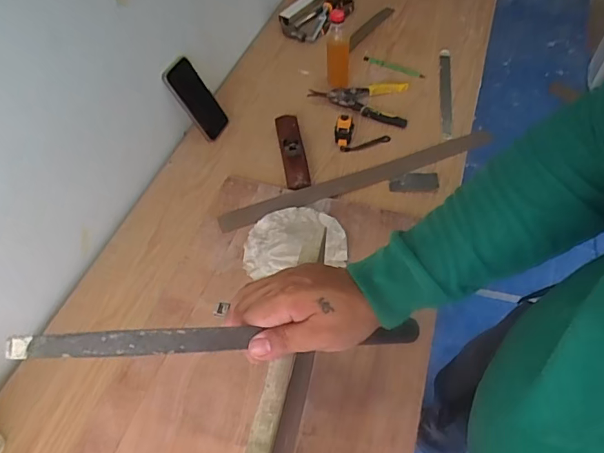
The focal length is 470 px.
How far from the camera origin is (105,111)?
0.861 meters

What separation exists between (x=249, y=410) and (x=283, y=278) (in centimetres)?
37.1

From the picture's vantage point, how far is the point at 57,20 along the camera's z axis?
755 millimetres

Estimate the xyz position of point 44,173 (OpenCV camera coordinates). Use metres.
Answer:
(-0.413, -0.085, 0.816)

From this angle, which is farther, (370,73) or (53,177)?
(370,73)

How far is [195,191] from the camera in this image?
0.992 meters

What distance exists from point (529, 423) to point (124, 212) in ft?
2.730

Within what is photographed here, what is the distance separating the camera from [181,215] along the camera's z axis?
0.960 metres

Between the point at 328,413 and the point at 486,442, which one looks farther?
the point at 328,413

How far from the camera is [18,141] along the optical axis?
0.789 metres

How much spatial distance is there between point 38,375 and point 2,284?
0.153 metres

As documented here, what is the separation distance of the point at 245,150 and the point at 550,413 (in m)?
0.872

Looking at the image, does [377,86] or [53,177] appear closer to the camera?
[53,177]

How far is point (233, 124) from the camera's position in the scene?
108.6 cm

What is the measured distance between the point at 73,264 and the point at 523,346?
30.40 inches

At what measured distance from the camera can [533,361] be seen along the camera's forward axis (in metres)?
0.292

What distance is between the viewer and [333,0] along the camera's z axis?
4.362ft

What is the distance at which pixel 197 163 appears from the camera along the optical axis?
104.3 centimetres

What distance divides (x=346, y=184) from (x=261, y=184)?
0.561 feet

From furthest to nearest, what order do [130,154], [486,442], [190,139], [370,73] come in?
[370,73] > [190,139] > [130,154] > [486,442]

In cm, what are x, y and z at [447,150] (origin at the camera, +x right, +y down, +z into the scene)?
(31.6, -16.4, 99.3)

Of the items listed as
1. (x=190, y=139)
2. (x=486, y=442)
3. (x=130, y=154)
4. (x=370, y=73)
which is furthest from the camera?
(x=370, y=73)

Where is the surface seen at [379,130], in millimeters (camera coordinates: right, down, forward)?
(176, -215, 1045)
